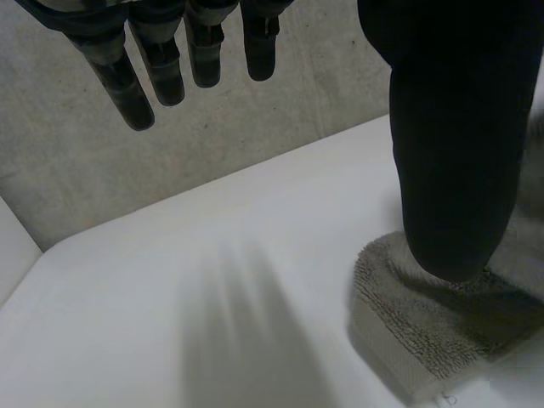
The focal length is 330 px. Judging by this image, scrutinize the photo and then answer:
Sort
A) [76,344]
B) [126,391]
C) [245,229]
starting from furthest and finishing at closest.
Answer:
[245,229] → [76,344] → [126,391]

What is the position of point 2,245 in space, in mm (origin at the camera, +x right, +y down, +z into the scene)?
(-411, 59, 503)

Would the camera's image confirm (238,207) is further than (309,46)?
No

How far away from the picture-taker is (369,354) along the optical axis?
0.225 m

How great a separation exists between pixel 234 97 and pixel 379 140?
0.266 metres

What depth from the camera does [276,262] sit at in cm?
35.0

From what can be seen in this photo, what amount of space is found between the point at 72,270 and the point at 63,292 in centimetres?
5.7

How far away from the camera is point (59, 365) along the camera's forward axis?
0.307 m

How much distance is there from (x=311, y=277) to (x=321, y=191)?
177 millimetres

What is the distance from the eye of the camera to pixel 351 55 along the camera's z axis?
0.623m

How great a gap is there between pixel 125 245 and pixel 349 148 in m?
0.394

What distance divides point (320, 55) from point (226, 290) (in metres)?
0.474

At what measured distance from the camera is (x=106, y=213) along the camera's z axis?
61.5 centimetres

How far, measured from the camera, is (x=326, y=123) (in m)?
0.660

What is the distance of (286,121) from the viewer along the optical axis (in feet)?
2.091

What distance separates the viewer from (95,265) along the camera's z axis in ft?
1.547

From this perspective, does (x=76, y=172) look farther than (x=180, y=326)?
Yes

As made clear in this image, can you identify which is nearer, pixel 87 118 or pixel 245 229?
pixel 245 229

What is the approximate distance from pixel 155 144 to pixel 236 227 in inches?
10.10

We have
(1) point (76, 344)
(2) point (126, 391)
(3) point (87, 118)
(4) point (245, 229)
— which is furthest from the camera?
(3) point (87, 118)

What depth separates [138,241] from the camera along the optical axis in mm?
499

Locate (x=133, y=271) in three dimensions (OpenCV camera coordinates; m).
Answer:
(-0.177, 0.083, 0.423)

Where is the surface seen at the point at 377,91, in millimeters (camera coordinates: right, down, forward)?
(209, -230, 662)
